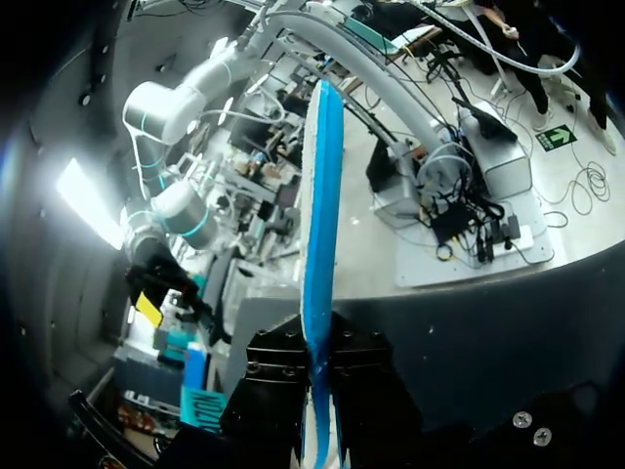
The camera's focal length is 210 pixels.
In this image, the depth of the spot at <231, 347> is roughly 0.62 metres.
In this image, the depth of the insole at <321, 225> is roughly 0.07 metres.
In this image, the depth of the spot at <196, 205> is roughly 0.40 metres.
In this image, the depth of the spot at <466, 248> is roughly 0.72 metres.
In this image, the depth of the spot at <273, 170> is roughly 2.65 metres.
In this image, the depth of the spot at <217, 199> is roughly 3.34 metres.
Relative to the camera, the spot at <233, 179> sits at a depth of 1.95 metres.
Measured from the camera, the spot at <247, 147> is 2.06 metres away.
